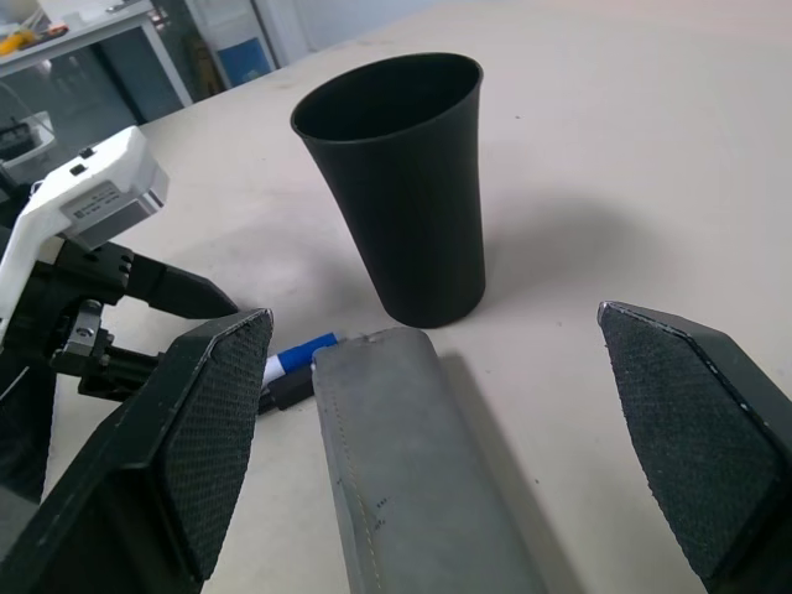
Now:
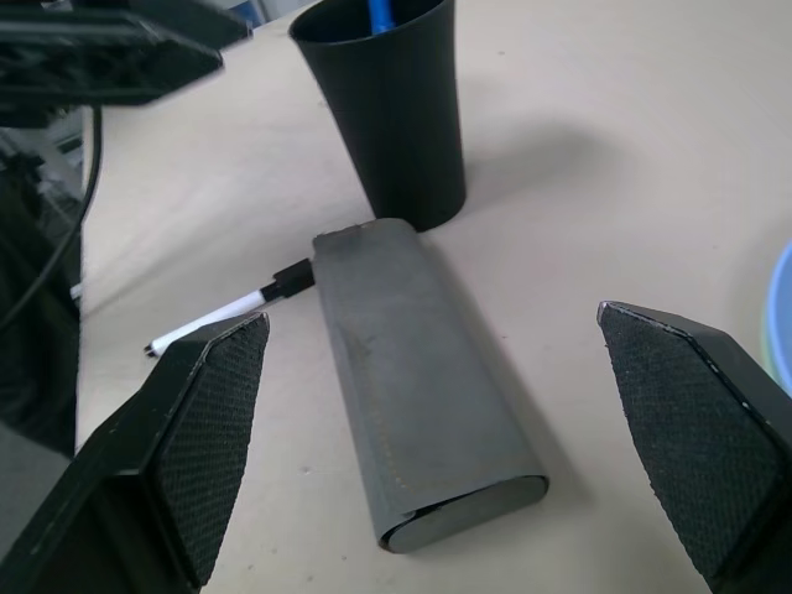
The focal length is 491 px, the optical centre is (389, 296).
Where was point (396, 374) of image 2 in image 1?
[414, 557]
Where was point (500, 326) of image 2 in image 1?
[532, 463]
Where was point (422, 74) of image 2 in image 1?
[440, 172]
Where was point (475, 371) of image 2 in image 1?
[512, 559]
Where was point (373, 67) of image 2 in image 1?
[383, 167]
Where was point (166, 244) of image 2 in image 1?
[155, 326]
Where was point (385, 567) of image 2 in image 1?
out of view
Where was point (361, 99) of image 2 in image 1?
[370, 198]
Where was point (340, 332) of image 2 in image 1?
[346, 486]
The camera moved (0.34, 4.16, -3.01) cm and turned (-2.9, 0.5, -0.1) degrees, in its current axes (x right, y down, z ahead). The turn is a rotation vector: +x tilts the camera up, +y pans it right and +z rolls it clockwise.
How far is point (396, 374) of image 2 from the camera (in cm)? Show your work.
Match in image 1: (414, 557)
Lens distortion: small
Corrected for the turn = (414, 557) rotated by (2.9, -0.5, 0.1) degrees = (409, 526)
Parallax in y = 526 - 374 = 152 px
Pixels from centre = 526 - 296 = 230 px
Depth = (focal length × move down - pixels from centre × move ahead) / parallax = (491 × 4.16 - 230 × (-3.01)) / 152 = (2042.56 - (-692.3)) / 152 = 2734.86 / 152 = 18.0 cm
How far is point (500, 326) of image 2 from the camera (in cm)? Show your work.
Match in image 1: (532, 463)
Lens distortion: small
Corrected for the turn = (532, 463) rotated by (2.9, -0.5, 0.1) degrees = (525, 436)
Parallax in y = 436 - 326 = 110 px
Pixels from centre = 436 - 296 = 140 px
Depth = (focal length × move down - pixels from centre × move ahead) / parallax = (491 × 4.16 - 140 × (-3.01)) / 110 = (2042.56 - (-421.4)) / 110 = 2463.96 / 110 = 22.4 cm
